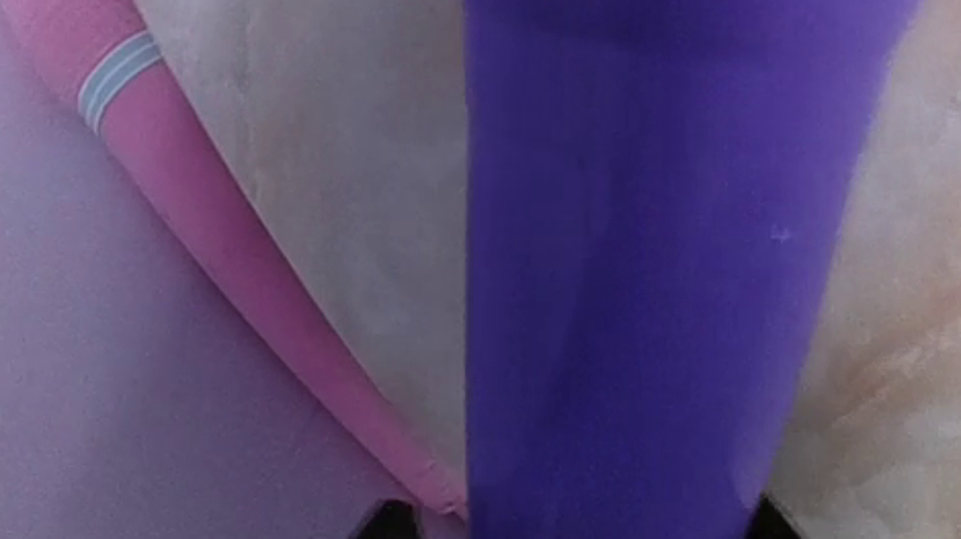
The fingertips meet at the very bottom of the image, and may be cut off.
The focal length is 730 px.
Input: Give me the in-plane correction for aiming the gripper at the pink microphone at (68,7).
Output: Left 12.7 centimeters; up 5.8 centimeters
